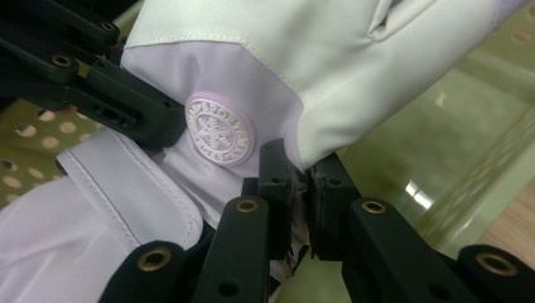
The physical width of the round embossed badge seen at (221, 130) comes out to 0.022 m.
